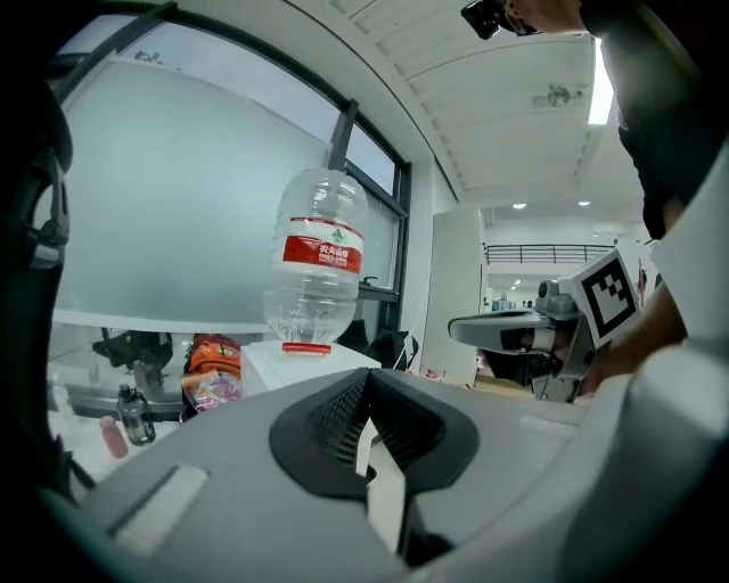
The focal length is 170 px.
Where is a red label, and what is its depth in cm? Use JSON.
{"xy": [302, 249], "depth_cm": 32.4}
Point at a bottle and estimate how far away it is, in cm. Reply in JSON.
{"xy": [310, 298], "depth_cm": 33.7}
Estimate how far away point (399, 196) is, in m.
1.57
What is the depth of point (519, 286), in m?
3.92
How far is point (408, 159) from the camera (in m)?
1.54
